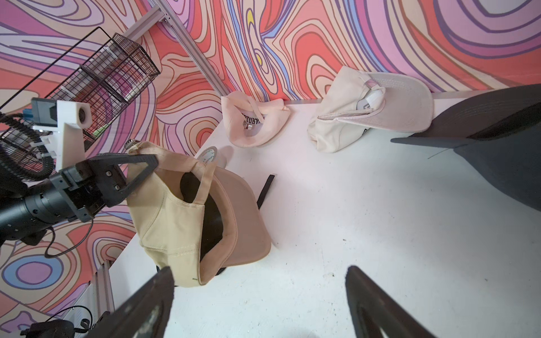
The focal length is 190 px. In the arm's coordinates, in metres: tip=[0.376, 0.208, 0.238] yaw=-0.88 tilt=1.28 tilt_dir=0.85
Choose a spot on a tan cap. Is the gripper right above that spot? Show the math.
Tan cap: pixel (170, 216)
Spot straight below the gripper: (349, 332)
Offset right in the image ≈ -0.179 m
Offset up in the image ≈ 0.113 m
Image right, in the arm's axes = (cos(yaw), sin(yaw)) = (cos(-0.88), sin(-0.88)) = (0.637, -0.771)
Image up, in the arm's axes = (-sin(yaw), cos(yaw)) = (0.771, 0.637)
Move = offset right × image right + offset up × image up = -0.179 × (0.637, -0.771) + 0.113 × (0.771, 0.637) = (-0.027, 0.210) m
Goal = tip + move = (0.376, 0.208) + (-0.027, 0.210) = (0.349, 0.418) m
Length of the move = √((-0.027)² + 0.210²) = 0.212 m
Lined up (within 0.02 m)? 0.212 ≥ 0.02, so no
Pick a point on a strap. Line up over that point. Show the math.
Strap: pixel (205, 181)
Spot straight below the gripper: (349, 332)
Offset right in the image ≈ -0.117 m
Offset up in the image ≈ 0.145 m
Image right, in the arm's axes = (cos(yaw), sin(yaw)) = (cos(-0.88), sin(-0.88)) = (0.637, -0.771)
Image up, in the arm's axes = (-sin(yaw), cos(yaw)) = (0.771, 0.637)
Move = offset right × image right + offset up × image up = -0.117 × (0.637, -0.771) + 0.145 × (0.771, 0.637) = (0.037, 0.183) m
Goal = tip + move = (0.376, 0.208) + (0.037, 0.183) = (0.413, 0.391) m
Length of the move = √(0.037² + 0.183²) = 0.187 m
Already lined up (within 0.02 m)? 0.187 ≥ 0.02, so no
